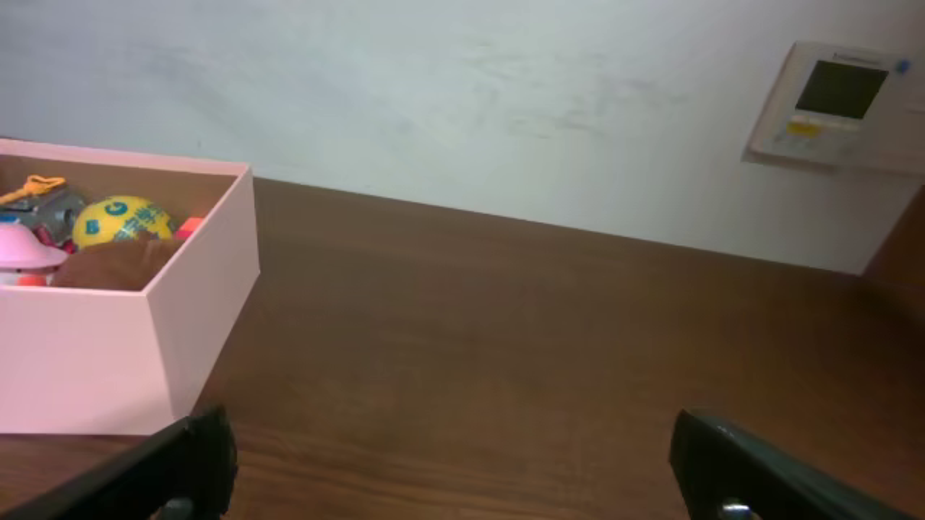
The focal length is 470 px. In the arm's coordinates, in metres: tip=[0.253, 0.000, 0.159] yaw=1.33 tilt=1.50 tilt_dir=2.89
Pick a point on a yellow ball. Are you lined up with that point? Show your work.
Yellow ball: at (123, 215)
Spot straight below the gripper: below the picture
Gap right in the picture ≈ -0.236 m
Gap up in the picture ≈ 0.246 m
Picture right, in the arm's axes = (cos(yaw), sin(yaw)) = (cos(1.33), sin(1.33)) = (0.238, 0.971)
Picture up, in the arm's axes = (-sin(yaw), cos(yaw)) = (-0.971, 0.238)
Move = gap right * picture right + gap up * picture up = -0.236 * (0.238, 0.971) + 0.246 * (-0.971, 0.238) = (-0.295, -0.171) m
New position = tip + move = (0.253, 0.000) + (-0.295, -0.171) = (-0.042, -0.171) m
Length of the move = sqrt((-0.295)^2 + (-0.171)^2) = 0.341 m
Lined up (within 0.02 m)? 0.341 >= 0.02, so no
